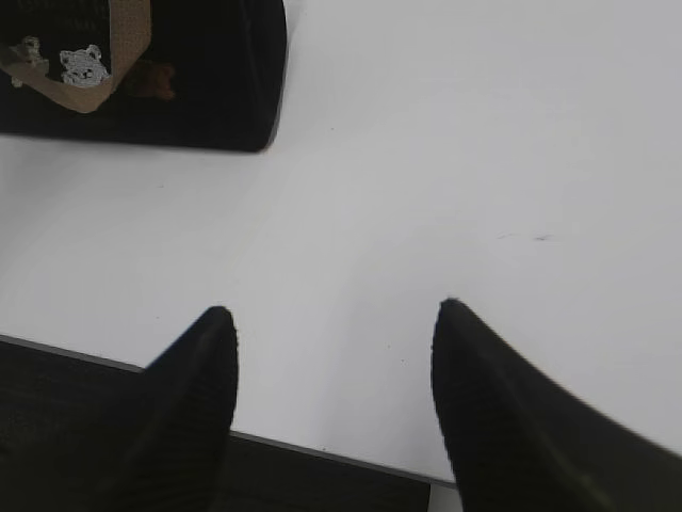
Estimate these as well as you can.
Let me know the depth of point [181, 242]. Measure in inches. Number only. 14
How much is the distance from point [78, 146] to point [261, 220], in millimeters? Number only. 161
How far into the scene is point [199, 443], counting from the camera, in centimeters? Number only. 9
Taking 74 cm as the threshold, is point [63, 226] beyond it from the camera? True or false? False
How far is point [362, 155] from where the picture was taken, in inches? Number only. 16
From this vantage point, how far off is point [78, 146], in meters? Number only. 0.41
